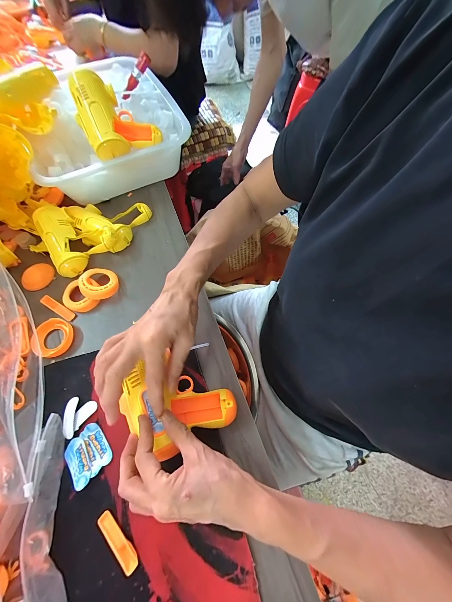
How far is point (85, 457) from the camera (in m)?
0.29
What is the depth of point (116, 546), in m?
0.25
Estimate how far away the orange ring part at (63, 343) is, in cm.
36.0
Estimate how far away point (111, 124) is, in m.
0.38
